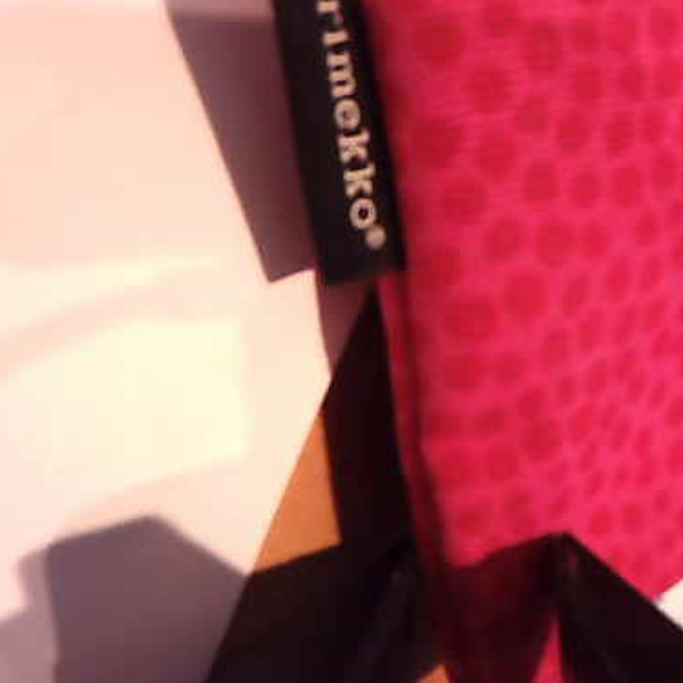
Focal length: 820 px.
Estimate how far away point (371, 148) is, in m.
0.097
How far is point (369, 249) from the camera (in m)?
0.099
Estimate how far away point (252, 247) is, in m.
0.112
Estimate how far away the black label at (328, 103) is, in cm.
9.4
